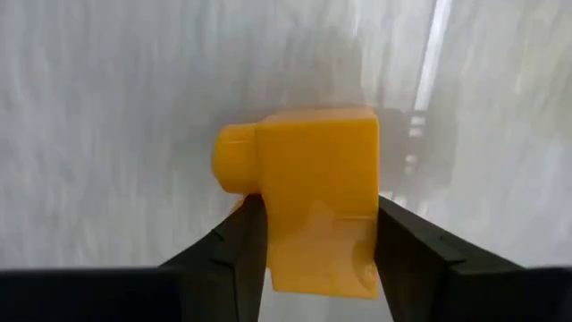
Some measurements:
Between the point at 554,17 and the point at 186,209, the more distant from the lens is the point at 186,209.
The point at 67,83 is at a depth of 129 millimeters.
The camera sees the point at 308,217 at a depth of 91 millimeters.
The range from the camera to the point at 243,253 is 68 millimeters.
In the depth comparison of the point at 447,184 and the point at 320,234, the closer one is the point at 320,234.
